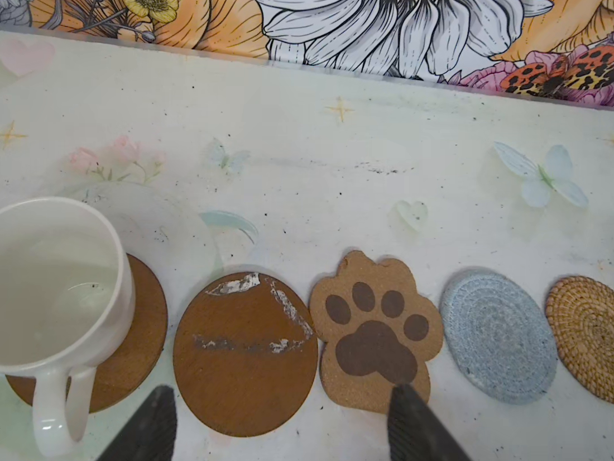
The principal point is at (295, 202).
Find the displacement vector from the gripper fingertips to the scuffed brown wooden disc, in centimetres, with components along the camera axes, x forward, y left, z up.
(18.4, 3.0, -5.9)
